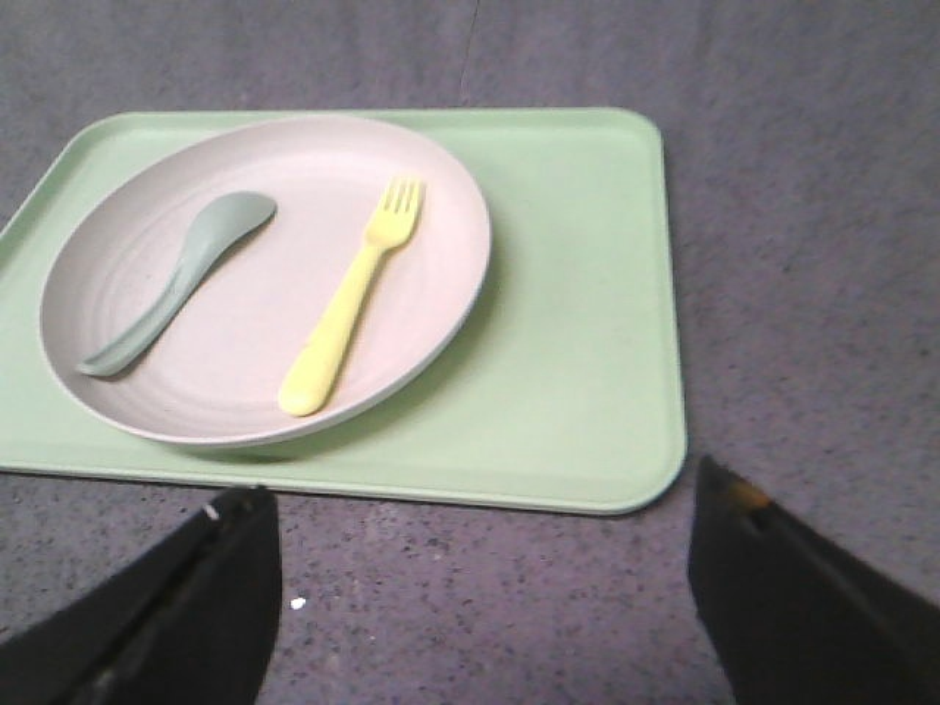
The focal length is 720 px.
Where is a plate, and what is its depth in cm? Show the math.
Pixel: (203, 388)
Opposite edges: (43, 345), (487, 220)
Apparent size = sqrt((487 - 43)^2 + (345 - 220)^2) = 461 px
Physical size: about 21.7 cm
Depth = focal length * physical size / apparent size = 720 * 21.7 / 461 = 33.9 cm
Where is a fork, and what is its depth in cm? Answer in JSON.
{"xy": [309, 382], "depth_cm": 32.8}
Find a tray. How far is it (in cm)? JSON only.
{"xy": [550, 404], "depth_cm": 32.2}
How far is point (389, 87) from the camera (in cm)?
50.1
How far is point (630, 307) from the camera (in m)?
0.351
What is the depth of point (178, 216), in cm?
41.8
